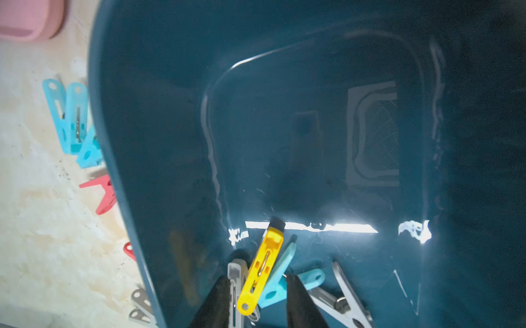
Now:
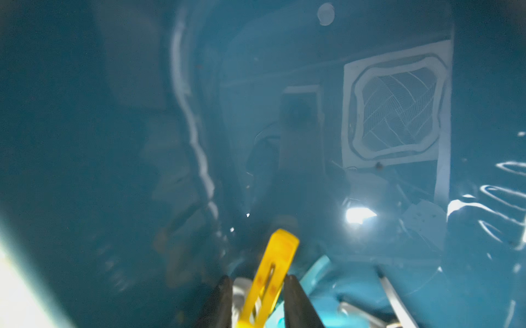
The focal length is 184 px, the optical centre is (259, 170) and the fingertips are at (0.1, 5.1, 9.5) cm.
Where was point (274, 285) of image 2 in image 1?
[268, 266]
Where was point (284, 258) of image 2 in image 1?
[275, 247]
